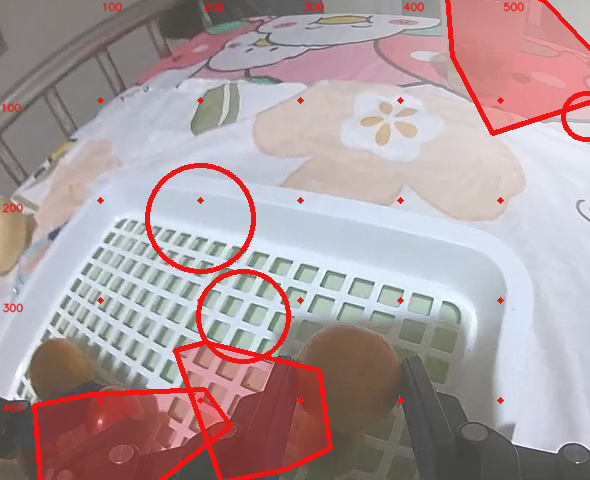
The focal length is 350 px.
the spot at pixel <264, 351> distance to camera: 16.3cm
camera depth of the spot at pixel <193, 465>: 6.3cm
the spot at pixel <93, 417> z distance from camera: 12.6cm
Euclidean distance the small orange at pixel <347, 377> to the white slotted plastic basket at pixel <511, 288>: 8.5cm
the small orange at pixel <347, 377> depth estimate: 10.1cm
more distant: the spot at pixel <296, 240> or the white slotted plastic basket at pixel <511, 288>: The spot at pixel <296, 240>
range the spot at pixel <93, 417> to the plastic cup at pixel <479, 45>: 39.8cm
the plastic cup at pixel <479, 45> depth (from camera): 25.9cm
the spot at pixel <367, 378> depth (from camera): 10.1cm
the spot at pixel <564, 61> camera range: 33.8cm
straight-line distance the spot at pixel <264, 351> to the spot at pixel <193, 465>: 10.1cm
